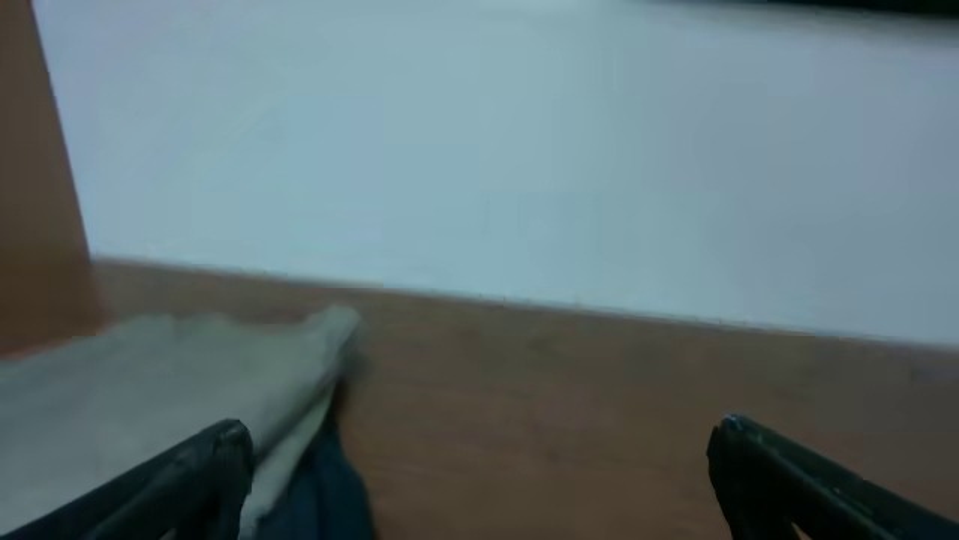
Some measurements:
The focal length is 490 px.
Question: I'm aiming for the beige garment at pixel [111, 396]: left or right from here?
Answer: Left, judging by the image.

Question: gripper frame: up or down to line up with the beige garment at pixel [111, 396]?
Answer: The gripper should go down.

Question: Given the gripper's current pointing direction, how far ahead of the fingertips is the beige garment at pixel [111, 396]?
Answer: 19.0 centimeters forward.

